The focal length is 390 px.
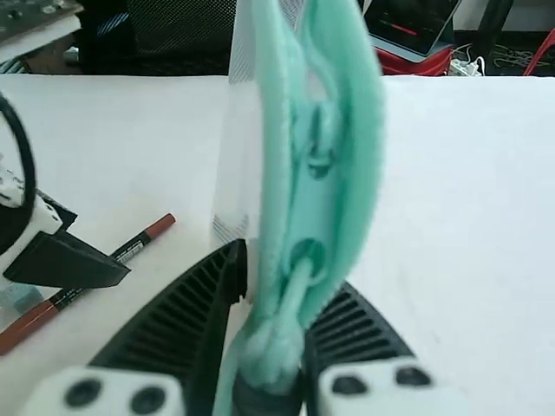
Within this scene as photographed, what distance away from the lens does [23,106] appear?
472 mm

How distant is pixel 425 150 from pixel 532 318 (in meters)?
0.205

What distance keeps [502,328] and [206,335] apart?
25.3cm

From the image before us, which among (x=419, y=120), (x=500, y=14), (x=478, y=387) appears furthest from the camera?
(x=500, y=14)

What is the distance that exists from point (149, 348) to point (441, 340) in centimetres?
23.1

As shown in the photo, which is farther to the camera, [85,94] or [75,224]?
[85,94]

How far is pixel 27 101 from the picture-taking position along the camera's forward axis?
48.1 cm

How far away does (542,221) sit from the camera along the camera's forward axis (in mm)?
352

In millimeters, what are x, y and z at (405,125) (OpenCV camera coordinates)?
(141, -98, 462)

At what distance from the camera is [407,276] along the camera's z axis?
0.993 ft

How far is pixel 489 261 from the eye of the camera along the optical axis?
31.7cm

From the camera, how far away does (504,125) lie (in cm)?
46.6

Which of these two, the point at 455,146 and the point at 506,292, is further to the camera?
the point at 455,146

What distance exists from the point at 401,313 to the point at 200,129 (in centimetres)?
29.4

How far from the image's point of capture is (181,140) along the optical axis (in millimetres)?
427

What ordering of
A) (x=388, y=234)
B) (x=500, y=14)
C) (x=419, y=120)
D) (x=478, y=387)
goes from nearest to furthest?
(x=478, y=387)
(x=388, y=234)
(x=419, y=120)
(x=500, y=14)

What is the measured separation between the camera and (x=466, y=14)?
6.333 ft

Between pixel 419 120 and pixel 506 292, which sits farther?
pixel 419 120

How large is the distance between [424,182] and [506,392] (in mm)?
200

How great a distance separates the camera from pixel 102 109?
0.471 meters

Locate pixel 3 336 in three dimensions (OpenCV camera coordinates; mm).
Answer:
(-178, 81, 246)

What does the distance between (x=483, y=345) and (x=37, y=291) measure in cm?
31.0

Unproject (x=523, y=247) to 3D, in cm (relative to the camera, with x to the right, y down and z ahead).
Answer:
(19.8, 3.3, 32.8)
